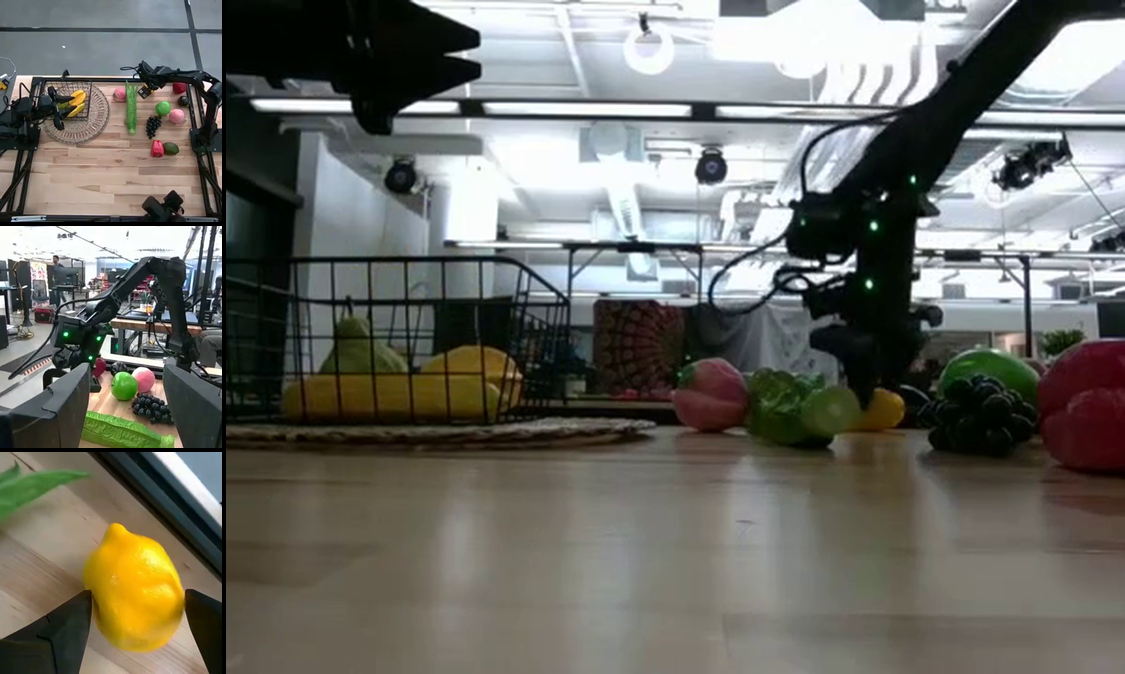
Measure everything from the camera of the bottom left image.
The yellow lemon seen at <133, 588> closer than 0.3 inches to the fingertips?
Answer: No
